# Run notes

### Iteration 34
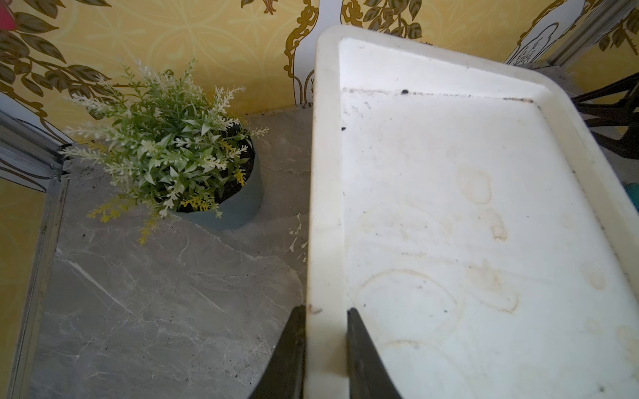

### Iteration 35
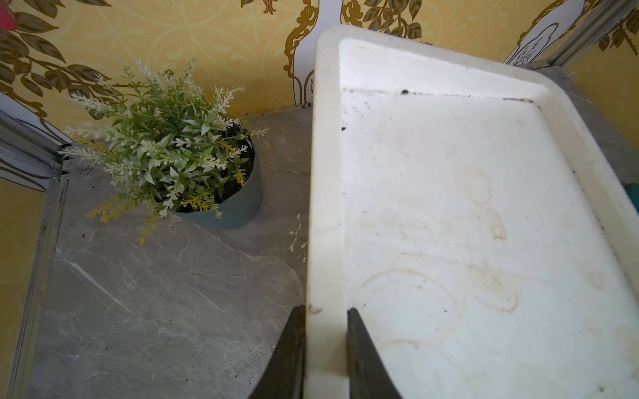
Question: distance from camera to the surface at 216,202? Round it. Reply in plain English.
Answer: 10 in from the camera.

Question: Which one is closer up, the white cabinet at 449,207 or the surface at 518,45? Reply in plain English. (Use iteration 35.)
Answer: The white cabinet at 449,207, by the look of it.

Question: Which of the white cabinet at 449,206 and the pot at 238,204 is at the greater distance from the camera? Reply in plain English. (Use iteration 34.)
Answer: The pot, it's more distant.

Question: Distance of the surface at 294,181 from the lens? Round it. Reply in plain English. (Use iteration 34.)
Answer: Its depth is about 15 in.

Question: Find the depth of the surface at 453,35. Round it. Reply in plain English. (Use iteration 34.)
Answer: The surface at 453,35 sits about 18 in away.

